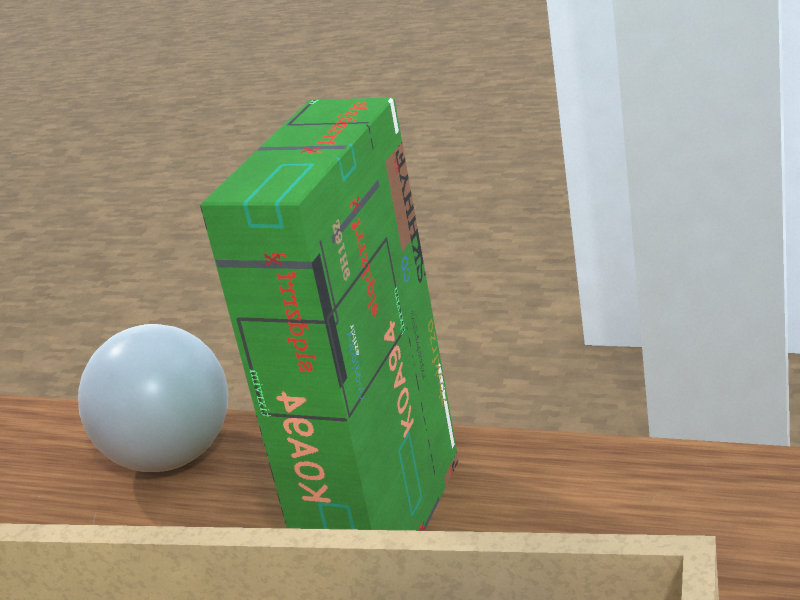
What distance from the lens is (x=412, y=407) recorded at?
48.5 centimetres

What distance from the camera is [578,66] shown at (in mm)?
1943

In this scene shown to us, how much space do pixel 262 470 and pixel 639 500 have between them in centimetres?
16.9

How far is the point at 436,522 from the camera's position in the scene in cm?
50.6

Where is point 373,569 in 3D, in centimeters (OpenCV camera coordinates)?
(-0.8, 8.4, 38.6)

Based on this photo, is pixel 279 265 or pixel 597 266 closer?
pixel 279 265

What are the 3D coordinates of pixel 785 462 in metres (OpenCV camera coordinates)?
(0.156, 0.066, 0.502)

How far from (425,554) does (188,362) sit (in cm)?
19.8

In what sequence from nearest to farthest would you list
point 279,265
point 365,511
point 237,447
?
point 279,265
point 365,511
point 237,447

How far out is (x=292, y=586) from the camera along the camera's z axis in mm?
398

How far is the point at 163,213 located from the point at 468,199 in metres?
0.77

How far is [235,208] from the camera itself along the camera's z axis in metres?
0.40

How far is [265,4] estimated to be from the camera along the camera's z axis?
4.65m

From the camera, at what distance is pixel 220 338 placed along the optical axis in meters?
2.45

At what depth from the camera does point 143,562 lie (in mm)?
407

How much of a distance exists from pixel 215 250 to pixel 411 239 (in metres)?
0.10

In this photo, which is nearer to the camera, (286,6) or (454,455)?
(454,455)
